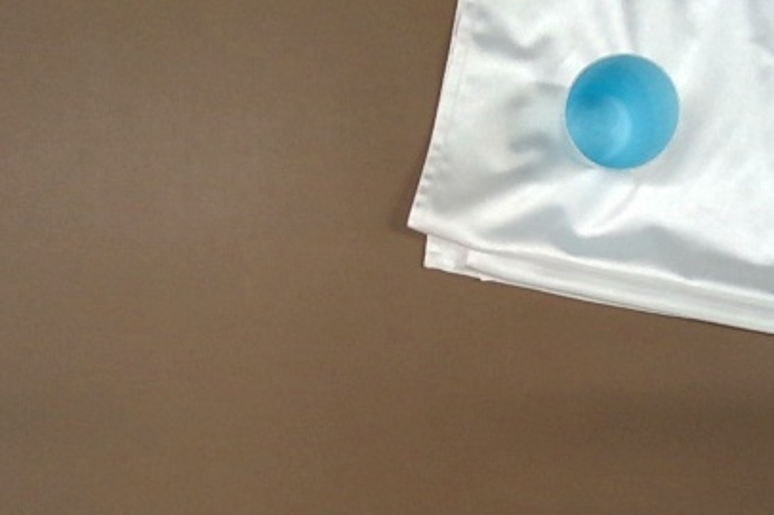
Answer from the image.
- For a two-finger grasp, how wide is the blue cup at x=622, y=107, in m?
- Maybe 0.073 m.
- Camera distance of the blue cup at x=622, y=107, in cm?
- 49.0 cm.
